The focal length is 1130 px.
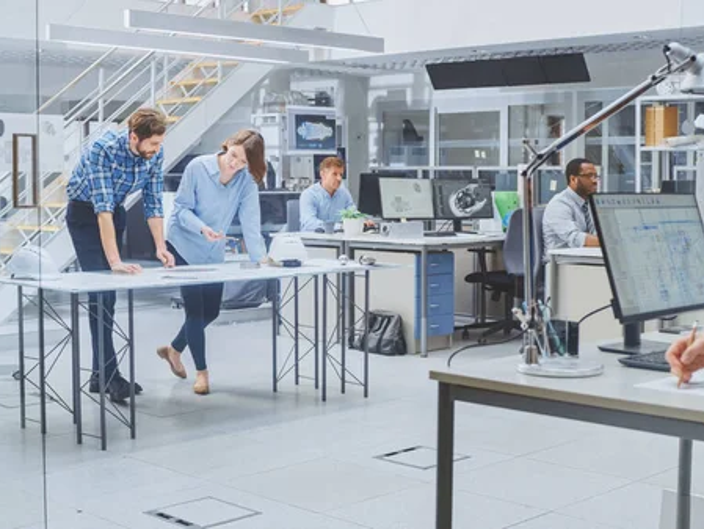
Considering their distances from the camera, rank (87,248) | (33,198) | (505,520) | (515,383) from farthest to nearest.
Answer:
(87,248) → (505,520) → (33,198) → (515,383)

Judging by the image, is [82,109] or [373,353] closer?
[82,109]

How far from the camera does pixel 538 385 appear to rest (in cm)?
236

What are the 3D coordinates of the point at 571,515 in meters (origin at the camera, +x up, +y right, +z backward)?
(-0.88, 0.77, -3.94)

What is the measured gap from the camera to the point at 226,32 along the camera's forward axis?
887cm

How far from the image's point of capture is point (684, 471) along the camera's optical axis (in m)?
3.08

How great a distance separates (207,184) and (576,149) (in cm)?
695

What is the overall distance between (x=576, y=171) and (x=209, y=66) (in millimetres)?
5997

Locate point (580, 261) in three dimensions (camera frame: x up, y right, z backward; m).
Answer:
(0.02, 1.30, -6.37)

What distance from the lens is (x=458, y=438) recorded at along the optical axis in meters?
5.17

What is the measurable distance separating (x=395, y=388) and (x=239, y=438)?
1502 mm

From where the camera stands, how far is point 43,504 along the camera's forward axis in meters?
3.21

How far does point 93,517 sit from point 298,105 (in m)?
9.56

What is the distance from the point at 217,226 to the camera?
652cm

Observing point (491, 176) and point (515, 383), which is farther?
point (491, 176)

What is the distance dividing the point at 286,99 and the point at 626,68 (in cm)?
394

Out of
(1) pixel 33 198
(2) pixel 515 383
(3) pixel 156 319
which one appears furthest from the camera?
(3) pixel 156 319

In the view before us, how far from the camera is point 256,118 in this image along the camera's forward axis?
13.0 meters

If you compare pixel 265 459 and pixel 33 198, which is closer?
pixel 33 198

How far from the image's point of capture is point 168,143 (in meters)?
11.4

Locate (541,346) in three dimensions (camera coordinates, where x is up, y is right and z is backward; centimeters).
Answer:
(-19, 44, -263)

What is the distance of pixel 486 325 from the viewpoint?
8.45 metres

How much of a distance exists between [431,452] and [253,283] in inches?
203
